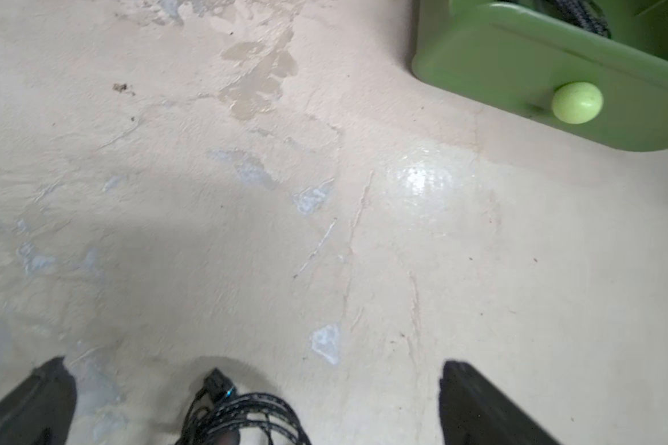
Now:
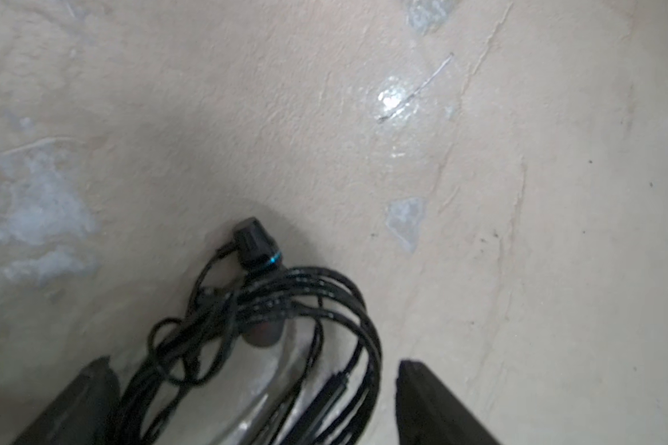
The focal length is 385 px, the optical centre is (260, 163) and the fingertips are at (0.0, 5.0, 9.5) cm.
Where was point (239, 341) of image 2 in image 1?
out of view
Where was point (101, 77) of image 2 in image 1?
[116, 305]
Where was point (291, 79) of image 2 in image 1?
[228, 270]
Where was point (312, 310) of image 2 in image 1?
[260, 423]
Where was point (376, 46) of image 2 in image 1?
[280, 232]
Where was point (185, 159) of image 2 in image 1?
[170, 340]
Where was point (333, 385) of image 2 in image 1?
out of view
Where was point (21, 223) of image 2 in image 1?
[81, 403]
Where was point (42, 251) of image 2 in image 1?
[94, 419]
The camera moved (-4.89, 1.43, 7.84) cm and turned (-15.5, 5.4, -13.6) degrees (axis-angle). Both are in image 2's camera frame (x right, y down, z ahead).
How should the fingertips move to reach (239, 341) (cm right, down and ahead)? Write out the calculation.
Match in image 1: out of view, so can't triangulate
Depth by eye ≈ 10.6 cm
Right of the camera ≈ -0.6 cm
Down from the camera ≈ 4.6 cm
Offset = (right, down, depth) - fingertips = (-0.6, 4.6, 10.6) - (0.0, 5.0, 9.5) = (-0.6, -0.4, 1.1) cm
If I closed now, would that point be between the fingertips? maybe
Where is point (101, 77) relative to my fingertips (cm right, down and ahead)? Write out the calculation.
Match in image 1: (116, 305)
Lens distortion: small, but non-square pixels can throw off triangulation
Depth by eye ≈ 9.7 cm
Right of the camera ≈ -4.0 cm
Down from the camera ≈ -2.0 cm
Offset = (right, down, depth) - fingertips = (-4.0, -2.0, 9.7) - (0.0, 5.0, 9.5) = (-4.0, -7.0, 0.2) cm
If I closed now, would that point be between the fingertips? no
